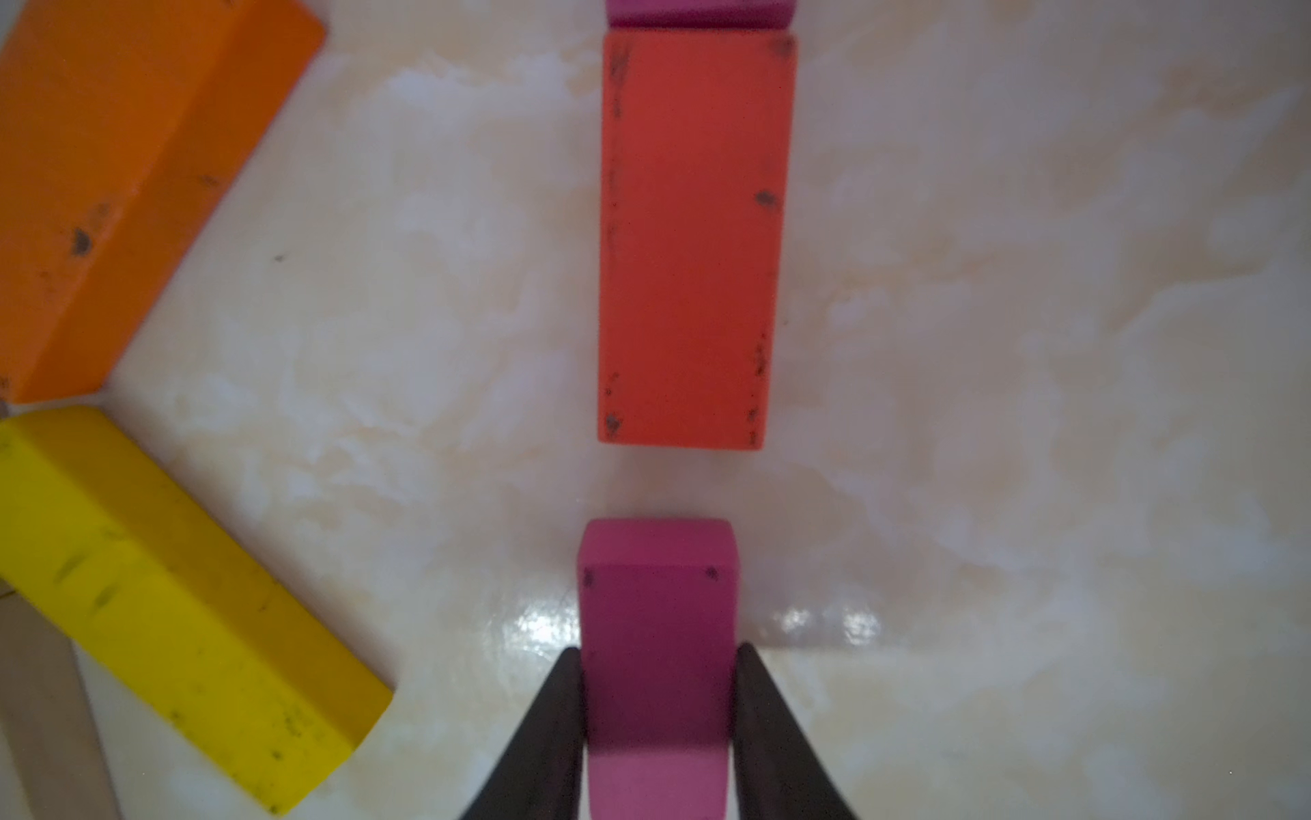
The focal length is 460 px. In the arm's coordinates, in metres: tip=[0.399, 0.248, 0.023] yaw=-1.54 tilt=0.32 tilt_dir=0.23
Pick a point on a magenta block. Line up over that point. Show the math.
Magenta block: pixel (657, 568)
Spot straight below the gripper: (652, 673)
Error right in the image: about 0.001 m
Error up in the image: about 0.026 m
Image right, in the arm's axes = (cos(yaw), sin(yaw)) = (cos(-1.54), sin(-1.54)) = (0.031, -1.000)
Image up, in the arm's axes = (-sin(yaw), cos(yaw)) = (1.000, 0.031)
Move = error right * image right + error up * image up = 0.001 * (0.031, -1.000) + 0.026 * (1.000, 0.031) = (0.026, 0.000) m
Target = tip + move = (0.399, 0.248) + (0.026, 0.000) = (0.425, 0.248) m
Distance to move = sqrt(0.026^2 + 0.000^2) = 0.026 m
Lined up before the move (within 0.02 m)? 0.026 >= 0.02, so no
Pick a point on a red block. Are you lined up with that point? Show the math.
Red block: pixel (698, 89)
Spot straight below the gripper: (652, 673)
Error right in the image: about 0.007 m
Error up in the image: about 0.100 m
Image right, in the arm's axes = (cos(yaw), sin(yaw)) = (cos(-1.54), sin(-1.54)) = (0.031, -1.000)
Image up, in the arm's axes = (-sin(yaw), cos(yaw)) = (1.000, 0.031)
Move = error right * image right + error up * image up = 0.007 * (0.031, -1.000) + 0.100 * (1.000, 0.031) = (0.100, -0.004) m
Target = tip + move = (0.399, 0.248) + (0.100, -0.004) = (0.499, 0.244) m
Distance to move = sqrt(0.100^2 + (-0.004)^2) = 0.100 m
Lined up (within 0.02 m)? 0.100 >= 0.02, so no
